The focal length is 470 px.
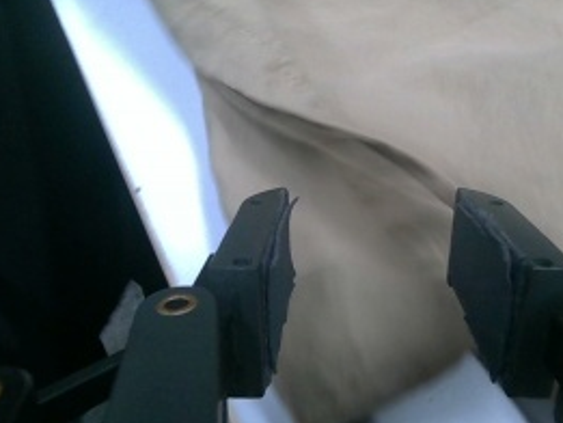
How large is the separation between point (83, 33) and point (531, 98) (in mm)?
174

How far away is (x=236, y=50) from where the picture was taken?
175 mm

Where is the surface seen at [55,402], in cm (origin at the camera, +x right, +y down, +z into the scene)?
(-3.0, 2.5, 6.6)

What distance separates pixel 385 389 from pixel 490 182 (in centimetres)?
6.7

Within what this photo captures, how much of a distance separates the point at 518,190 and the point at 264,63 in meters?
0.10

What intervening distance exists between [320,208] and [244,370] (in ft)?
0.21

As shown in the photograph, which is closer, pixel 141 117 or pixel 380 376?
pixel 380 376

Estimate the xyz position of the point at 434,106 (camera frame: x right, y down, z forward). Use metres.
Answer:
(0.053, -0.036, 0.157)

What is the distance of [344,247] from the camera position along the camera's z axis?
0.12 meters

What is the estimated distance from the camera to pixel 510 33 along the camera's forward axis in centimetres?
17.2

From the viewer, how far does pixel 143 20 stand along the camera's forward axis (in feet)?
0.66

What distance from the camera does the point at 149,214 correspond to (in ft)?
0.50

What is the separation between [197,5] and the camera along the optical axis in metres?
0.19

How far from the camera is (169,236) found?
145mm

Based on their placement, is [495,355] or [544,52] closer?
[495,355]

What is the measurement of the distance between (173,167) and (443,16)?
12.0 centimetres

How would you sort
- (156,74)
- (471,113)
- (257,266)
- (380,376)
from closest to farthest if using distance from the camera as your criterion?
1. (257,266)
2. (380,376)
3. (471,113)
4. (156,74)

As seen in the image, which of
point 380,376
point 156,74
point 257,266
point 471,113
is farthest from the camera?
point 156,74

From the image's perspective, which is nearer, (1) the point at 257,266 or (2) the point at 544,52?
(1) the point at 257,266

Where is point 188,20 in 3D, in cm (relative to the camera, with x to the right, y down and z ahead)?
(-3.5, -7.4, 18.6)

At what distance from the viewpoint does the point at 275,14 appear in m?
0.19

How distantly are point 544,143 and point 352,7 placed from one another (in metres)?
0.09

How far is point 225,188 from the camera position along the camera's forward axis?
14.4cm
